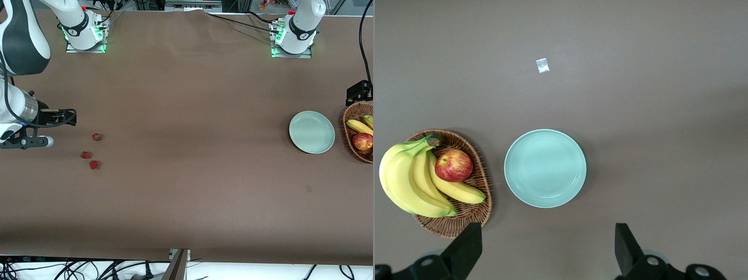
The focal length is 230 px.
What's the forward offset of the red-yellow apple seen at <453, 165> from the fingertips along the tool axis? Answer: 32.2 cm
Question for the scene: gripper goes 17 cm ahead in its facing direction — is the small pale scrap seen at <542, 65> still beyond it? Reply YES or NO. Answer: YES
Figure out whether the red-yellow apple seen at <453, 165> lies left or right of the hand. Answer: Left
